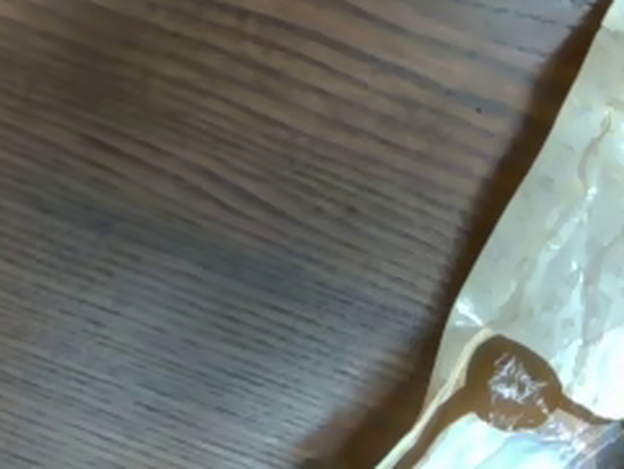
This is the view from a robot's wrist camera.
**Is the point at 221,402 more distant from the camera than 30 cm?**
No

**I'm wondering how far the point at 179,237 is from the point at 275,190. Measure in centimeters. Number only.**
2.9

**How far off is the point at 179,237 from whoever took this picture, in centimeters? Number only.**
22.1

